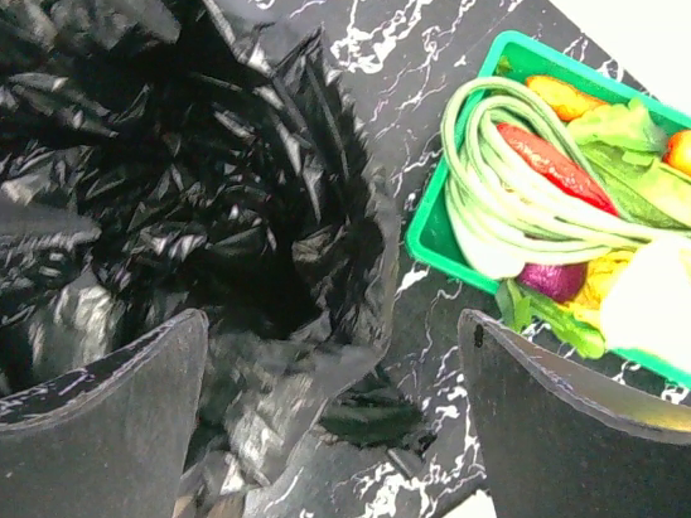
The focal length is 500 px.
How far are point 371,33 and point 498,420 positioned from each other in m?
0.508

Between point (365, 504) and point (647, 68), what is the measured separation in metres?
0.548

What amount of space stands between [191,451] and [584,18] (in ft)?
1.936

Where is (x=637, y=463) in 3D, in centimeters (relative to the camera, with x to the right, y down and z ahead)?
(3.7, 2.6, 6.2)

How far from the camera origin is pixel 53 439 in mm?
68

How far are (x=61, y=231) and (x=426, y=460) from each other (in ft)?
1.337

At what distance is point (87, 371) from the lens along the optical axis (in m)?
0.096

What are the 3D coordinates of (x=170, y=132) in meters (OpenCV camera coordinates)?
(-0.121, -0.087, 0.340)

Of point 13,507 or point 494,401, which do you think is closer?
point 13,507

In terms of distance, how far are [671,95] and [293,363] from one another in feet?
1.820

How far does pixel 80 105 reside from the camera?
0.260m

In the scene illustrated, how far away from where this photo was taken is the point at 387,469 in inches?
18.89

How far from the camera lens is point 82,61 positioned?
0.236m

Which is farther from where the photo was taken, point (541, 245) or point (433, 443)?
point (433, 443)

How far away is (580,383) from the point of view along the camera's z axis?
8.9 cm

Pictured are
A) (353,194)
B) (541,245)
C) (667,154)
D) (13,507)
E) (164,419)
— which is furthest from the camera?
(667,154)

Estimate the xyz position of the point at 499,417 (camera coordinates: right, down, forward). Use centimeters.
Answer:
(3.5, 3.6, 11.2)

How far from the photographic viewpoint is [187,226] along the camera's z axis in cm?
28.8

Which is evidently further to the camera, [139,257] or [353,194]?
[139,257]

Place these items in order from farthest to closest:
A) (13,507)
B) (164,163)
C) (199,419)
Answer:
(164,163) → (199,419) → (13,507)

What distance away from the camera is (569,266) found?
1.496ft

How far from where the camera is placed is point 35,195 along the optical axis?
0.291 metres

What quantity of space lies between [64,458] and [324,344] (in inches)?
5.79
